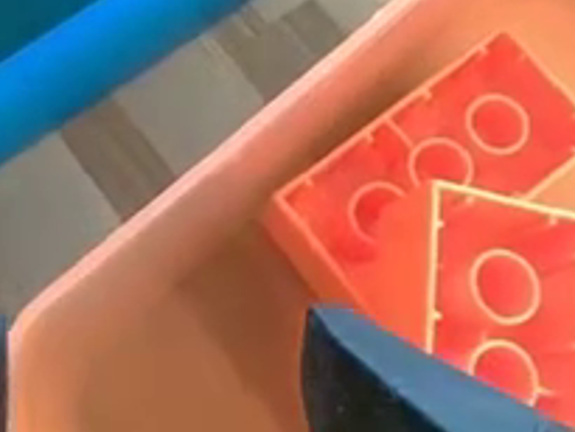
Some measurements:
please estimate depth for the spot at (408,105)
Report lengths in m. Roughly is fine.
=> 0.20 meters
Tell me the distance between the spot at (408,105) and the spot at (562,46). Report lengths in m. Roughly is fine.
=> 0.06 meters
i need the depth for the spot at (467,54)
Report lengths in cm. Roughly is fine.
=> 20 centimeters
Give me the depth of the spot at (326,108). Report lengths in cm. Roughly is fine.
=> 19 centimeters
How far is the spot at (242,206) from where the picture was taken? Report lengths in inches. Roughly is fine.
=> 8 inches
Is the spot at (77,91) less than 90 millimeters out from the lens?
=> No
